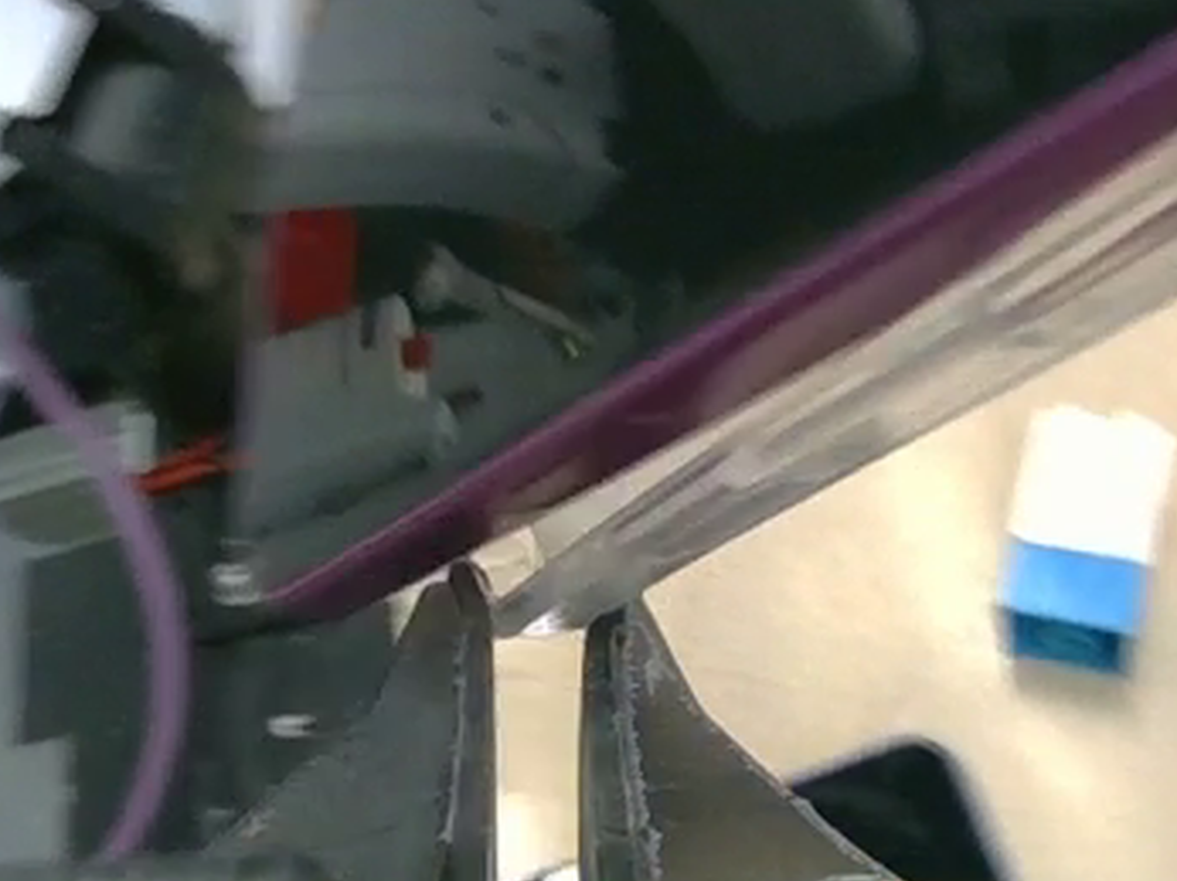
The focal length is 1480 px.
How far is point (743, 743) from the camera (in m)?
0.399
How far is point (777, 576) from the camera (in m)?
0.418
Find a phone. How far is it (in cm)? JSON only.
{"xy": [889, 804], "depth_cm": 37.1}
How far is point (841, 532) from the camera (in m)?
0.419
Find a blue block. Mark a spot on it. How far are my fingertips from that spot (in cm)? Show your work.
Where the fingertips would meet: at (542, 697), depth: about 14.8 cm
Blue block: at (1069, 600), depth: about 35.8 cm
Forward = object depth - fingertip depth = 35.8 - 14.8 = 21.0 cm
Right of the fingertips: about 12.5 cm
Down from the fingertips: about 1.4 cm
Distance = sqrt(forward^2 + right^2 + down^2) = sqrt(21.0^2 + 12.5^2 + 1.4^2) = 24.5 cm
